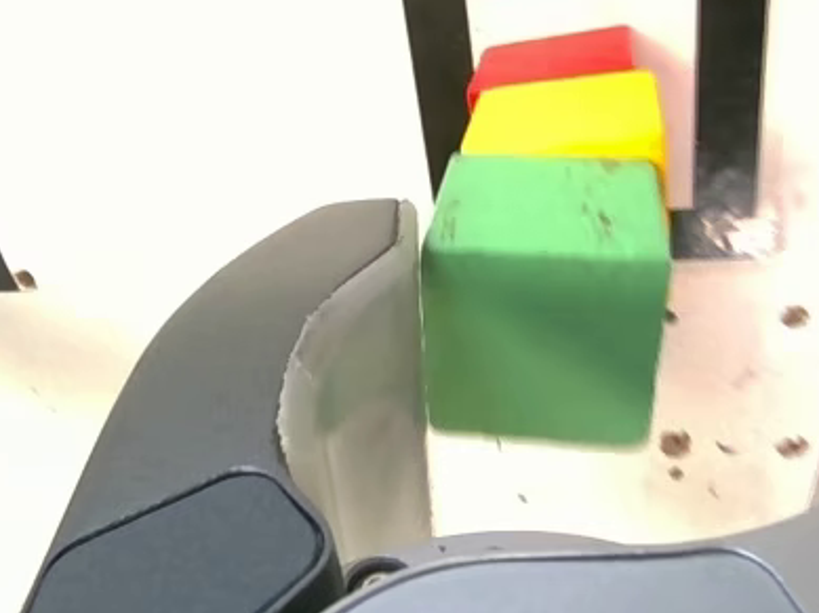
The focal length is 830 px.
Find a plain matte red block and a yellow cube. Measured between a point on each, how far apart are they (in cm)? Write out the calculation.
Plain matte red block: pixel (603, 51), depth: about 21.5 cm
Yellow cube: pixel (620, 104), depth: about 17.2 cm
Difference in the image plane: about 2.5 cm
Depth difference = 21.5 - 17.2 = 4.3 cm
Distance = sqrt(difference in the image plane^2 + depth difference^2) = sqrt(2.5^2 + 4.3^2) = 5.0 cm
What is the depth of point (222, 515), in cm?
7.0
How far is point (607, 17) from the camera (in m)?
0.224
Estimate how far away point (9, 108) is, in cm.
27.7
